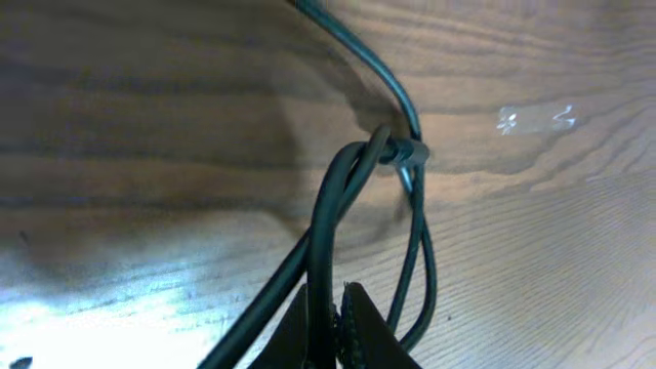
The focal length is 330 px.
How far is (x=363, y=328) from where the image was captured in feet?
0.22

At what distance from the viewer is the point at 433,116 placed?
154mm

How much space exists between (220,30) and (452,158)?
0.12 metres

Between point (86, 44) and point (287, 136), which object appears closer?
point (86, 44)

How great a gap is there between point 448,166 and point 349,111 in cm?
6.6

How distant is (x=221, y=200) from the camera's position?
0.362 feet

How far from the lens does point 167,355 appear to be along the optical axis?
0.363 feet

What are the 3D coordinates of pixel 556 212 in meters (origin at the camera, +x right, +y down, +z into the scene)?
(0.161, 0.020, 0.236)

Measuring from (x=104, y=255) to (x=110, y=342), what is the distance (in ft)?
0.09

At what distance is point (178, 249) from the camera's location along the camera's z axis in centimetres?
10.6

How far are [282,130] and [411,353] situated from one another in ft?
0.46

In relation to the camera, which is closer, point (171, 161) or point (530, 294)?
point (171, 161)

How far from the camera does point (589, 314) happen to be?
309 mm

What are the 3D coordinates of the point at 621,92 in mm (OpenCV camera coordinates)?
(225, -71, 254)

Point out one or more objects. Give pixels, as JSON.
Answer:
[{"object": "thin black bendy cords", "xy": [327, 214]}]

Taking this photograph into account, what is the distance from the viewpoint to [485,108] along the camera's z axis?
0.565ft

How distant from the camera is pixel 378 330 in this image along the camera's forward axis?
0.218 ft

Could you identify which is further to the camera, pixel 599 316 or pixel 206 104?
pixel 599 316
